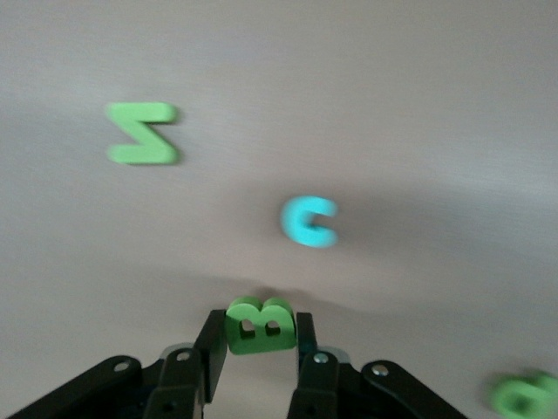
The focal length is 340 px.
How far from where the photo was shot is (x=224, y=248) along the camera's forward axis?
0.577 ft

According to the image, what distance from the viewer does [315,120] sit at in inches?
6.52

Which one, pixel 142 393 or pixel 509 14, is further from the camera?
pixel 509 14

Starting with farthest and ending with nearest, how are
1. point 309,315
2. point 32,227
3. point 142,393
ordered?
point 32,227, point 309,315, point 142,393

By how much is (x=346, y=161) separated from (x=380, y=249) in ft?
0.159

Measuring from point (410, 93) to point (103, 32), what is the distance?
15.2 cm

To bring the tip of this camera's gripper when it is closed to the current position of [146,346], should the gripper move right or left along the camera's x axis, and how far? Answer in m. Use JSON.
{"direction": "left", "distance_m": 0.064}

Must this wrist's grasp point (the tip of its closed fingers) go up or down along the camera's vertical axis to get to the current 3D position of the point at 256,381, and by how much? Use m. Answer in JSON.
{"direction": "down", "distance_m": 0.030}

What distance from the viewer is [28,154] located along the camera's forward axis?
0.567ft

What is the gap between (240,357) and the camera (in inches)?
7.23

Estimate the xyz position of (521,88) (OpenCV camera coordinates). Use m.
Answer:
(0.115, -0.060, 0.160)

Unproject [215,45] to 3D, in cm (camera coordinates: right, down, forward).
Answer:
(-3.2, -8.1, 16.3)

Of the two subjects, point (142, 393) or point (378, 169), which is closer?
point (142, 393)

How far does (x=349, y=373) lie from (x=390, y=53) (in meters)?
0.141

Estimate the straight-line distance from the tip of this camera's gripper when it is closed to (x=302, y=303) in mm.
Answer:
30

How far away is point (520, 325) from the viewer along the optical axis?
177mm

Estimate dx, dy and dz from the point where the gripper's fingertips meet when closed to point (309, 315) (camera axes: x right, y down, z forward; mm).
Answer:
(23, -15, -9)

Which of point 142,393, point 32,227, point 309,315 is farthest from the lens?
point 32,227

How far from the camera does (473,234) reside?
17.1 centimetres

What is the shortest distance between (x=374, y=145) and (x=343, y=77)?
0.119 ft

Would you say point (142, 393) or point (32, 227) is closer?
point (142, 393)

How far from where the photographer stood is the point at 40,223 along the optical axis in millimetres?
178

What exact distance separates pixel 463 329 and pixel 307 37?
0.169 meters

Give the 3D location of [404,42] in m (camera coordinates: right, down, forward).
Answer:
(0.058, -0.081, 0.159)

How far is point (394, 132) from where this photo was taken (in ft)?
0.542

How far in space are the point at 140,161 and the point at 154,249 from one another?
0.046m

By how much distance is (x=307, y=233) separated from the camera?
16.4cm
